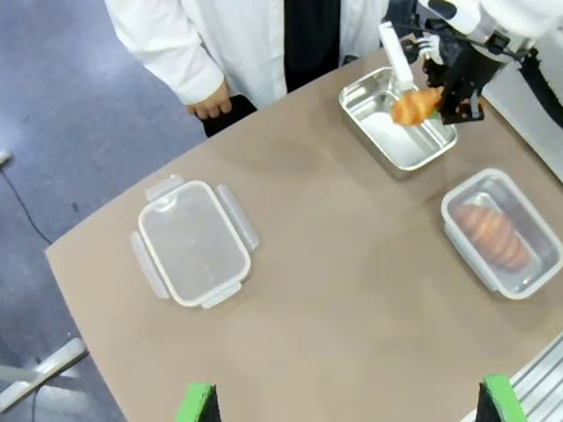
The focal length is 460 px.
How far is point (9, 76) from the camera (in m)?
1.787
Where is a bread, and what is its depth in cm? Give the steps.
Pixel: (490, 230)
Edges: (469, 205), (520, 269)
Size in pixels = √((520 - 469)² + (269 - 205)²) = 82 px
Physical size ≈ 13.0 cm
Depth = focal length · physical size / size in pixels = 460 · 13.0 / 82 = 72.9 cm
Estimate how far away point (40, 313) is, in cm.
146.8
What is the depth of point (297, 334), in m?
0.656
